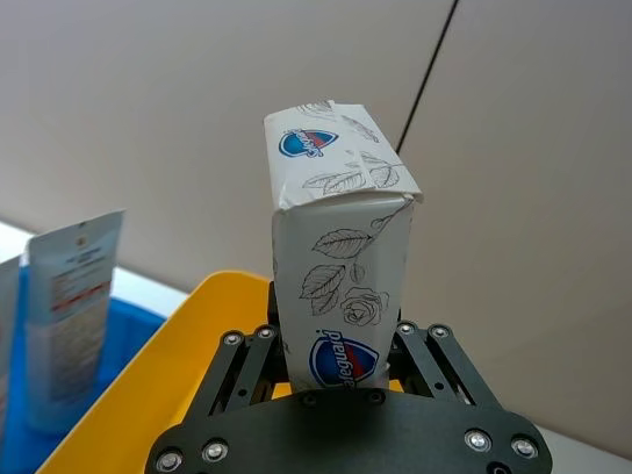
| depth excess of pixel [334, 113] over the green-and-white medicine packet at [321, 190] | not found |
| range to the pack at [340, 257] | 113 millimeters |
